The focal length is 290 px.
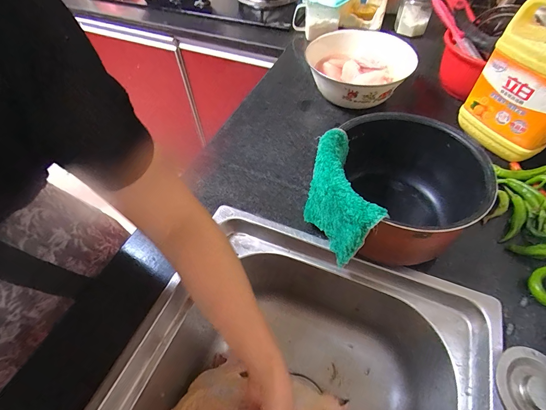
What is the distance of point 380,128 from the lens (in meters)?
0.436

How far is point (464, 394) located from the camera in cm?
32.2

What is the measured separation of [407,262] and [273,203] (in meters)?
0.214

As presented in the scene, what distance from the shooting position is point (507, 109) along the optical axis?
1.471 ft

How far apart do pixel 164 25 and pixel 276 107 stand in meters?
0.523

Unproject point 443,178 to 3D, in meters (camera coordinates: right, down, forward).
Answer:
(0.258, -0.040, 0.432)

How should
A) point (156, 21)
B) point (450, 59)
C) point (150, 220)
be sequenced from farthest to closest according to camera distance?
point (156, 21)
point (450, 59)
point (150, 220)

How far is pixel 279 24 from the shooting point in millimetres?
805

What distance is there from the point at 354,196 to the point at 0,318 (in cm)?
46.6

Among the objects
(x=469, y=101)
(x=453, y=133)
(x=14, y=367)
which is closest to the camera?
(x=453, y=133)

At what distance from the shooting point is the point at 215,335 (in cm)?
51.6

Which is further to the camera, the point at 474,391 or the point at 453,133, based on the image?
the point at 453,133

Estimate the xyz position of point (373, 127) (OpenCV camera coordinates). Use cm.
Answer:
(15.3, -11.8, 43.7)

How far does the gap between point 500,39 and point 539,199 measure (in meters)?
0.245

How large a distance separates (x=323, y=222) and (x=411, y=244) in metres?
0.109

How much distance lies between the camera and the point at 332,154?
1.191ft

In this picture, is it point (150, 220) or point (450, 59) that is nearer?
point (150, 220)

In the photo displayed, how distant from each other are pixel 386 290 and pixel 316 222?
0.439 ft

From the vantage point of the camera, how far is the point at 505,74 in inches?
17.02

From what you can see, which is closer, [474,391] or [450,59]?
[474,391]

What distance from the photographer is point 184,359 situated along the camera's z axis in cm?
46.5

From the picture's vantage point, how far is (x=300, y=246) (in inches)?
16.80

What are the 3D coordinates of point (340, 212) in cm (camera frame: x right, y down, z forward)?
(7.9, 0.8, 33.7)
